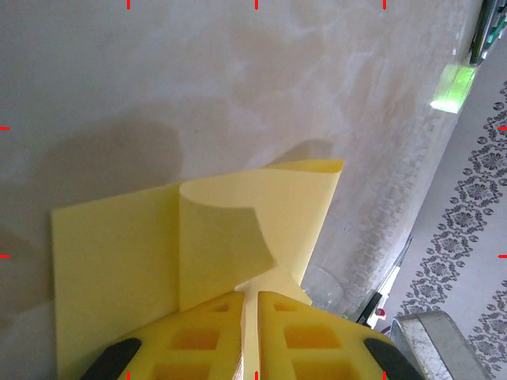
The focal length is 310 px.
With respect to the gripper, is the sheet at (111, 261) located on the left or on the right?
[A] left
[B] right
[A] left
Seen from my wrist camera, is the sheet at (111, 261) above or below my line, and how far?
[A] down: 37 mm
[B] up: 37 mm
[B] up: 37 mm
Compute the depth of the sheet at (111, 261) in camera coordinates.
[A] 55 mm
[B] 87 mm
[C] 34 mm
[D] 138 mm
[A] 55 mm
